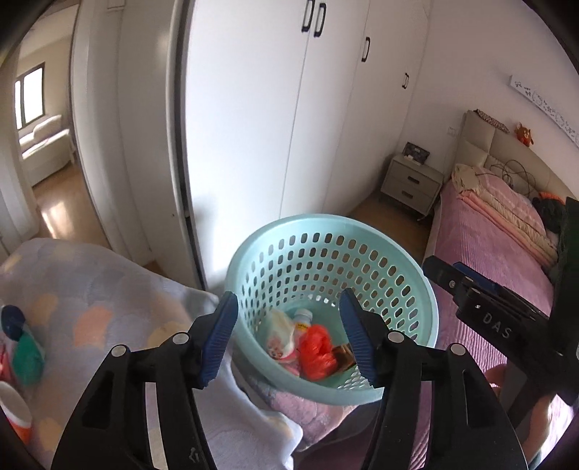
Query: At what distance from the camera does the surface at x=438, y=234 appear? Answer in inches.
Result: Approximately 38.3 in.
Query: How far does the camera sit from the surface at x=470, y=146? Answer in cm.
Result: Approximately 121.0 cm.
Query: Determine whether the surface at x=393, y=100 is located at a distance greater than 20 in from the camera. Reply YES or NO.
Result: YES.
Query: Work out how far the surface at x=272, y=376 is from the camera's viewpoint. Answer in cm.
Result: Approximately 15.4 cm.
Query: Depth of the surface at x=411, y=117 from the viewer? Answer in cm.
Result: Approximately 159.4 cm.
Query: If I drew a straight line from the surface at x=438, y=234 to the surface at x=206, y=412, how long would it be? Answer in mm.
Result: Approximately 1202 mm.
